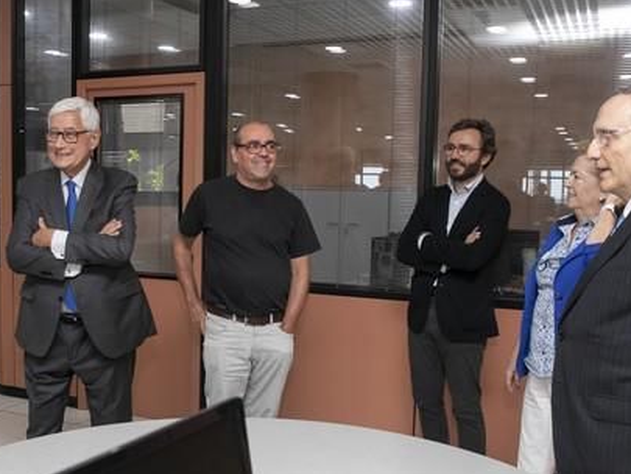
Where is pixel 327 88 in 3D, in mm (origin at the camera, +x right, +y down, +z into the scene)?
(66, -861, 4440)

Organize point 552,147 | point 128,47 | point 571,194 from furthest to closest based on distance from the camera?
point 128,47 > point 552,147 > point 571,194

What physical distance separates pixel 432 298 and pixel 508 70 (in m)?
1.35

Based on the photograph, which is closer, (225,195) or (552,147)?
(225,195)

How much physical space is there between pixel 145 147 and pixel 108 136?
0.30 meters

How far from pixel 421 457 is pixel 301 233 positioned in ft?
5.60

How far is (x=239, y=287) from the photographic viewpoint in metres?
3.30

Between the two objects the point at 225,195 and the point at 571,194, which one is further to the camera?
the point at 225,195

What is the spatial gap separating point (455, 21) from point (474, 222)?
4.19 ft

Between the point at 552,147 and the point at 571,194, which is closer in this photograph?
the point at 571,194

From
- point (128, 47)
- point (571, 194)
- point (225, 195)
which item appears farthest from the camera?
point (128, 47)

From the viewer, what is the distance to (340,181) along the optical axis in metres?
4.42

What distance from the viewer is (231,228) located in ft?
10.9

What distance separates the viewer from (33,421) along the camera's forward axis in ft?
9.90

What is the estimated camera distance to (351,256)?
4.37 m

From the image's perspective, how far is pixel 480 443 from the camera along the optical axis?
3626mm

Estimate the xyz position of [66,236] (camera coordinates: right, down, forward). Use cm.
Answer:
(-98, 0, 290)

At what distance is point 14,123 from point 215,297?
2560 mm

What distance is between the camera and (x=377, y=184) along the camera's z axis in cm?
434

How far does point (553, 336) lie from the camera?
283cm

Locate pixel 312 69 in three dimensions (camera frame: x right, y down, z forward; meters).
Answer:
(-0.02, -0.98, 4.47)

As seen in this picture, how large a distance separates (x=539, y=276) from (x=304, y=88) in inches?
81.5

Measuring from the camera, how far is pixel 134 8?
4.81m
